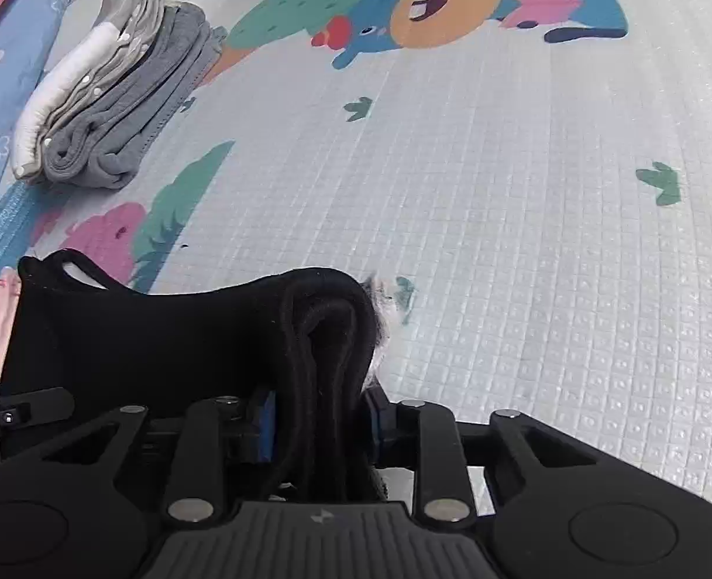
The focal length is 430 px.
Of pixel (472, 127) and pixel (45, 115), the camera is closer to pixel (472, 127).
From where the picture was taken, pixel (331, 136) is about 266 millimetres away.
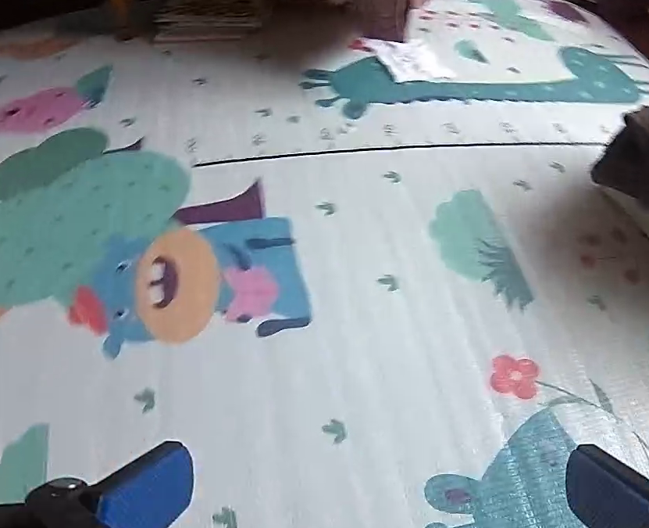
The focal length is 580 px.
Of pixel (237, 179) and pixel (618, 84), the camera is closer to pixel (237, 179).
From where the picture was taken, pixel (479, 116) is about 924 millimetres away.
